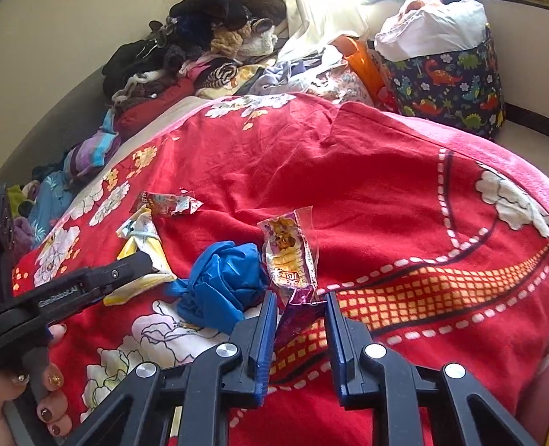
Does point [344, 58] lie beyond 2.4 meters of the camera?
No
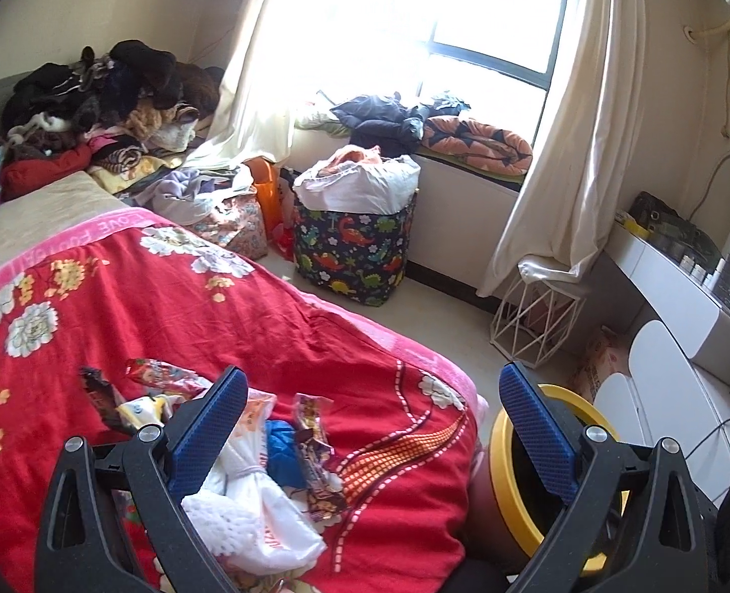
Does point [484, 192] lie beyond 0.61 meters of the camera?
Yes
